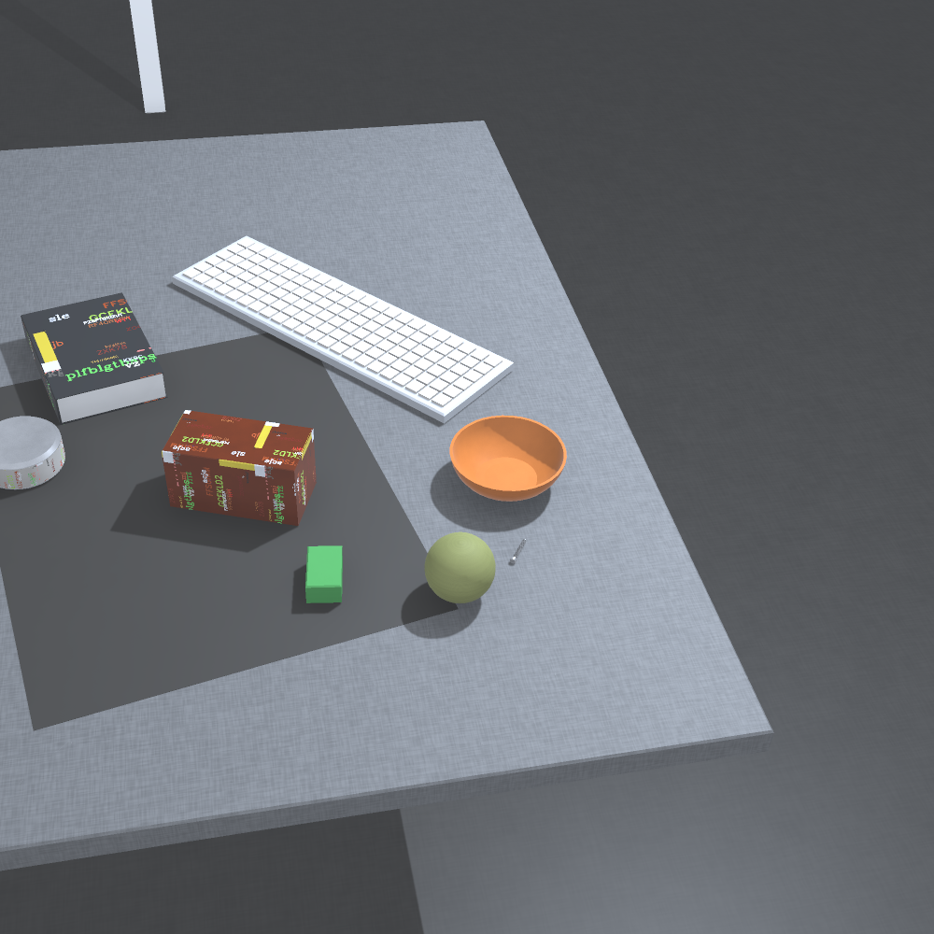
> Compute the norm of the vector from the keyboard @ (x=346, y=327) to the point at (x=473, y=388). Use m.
Straight-line distance, the keyboard @ (x=346, y=327) to the point at (x=473, y=388): 0.18 m.
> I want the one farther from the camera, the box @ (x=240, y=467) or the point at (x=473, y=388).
Of the box @ (x=240, y=467) and the point at (x=473, y=388), the one farther from the camera is the point at (x=473, y=388).
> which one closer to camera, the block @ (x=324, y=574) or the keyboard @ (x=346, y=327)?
Between the block @ (x=324, y=574) and the keyboard @ (x=346, y=327), the one more in the foreground is the block.
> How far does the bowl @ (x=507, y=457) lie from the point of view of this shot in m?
The bowl @ (x=507, y=457) sits 1.37 m from the camera.
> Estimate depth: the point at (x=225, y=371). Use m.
The point at (x=225, y=371) lies at roughly 1.47 m from the camera.
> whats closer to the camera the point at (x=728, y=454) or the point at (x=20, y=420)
Of the point at (x=20, y=420) and the point at (x=728, y=454), the one nearer the lens is the point at (x=20, y=420).
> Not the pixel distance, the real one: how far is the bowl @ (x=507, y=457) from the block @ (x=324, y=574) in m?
Between the bowl @ (x=507, y=457) and the block @ (x=324, y=574), the distance is 0.27 m.
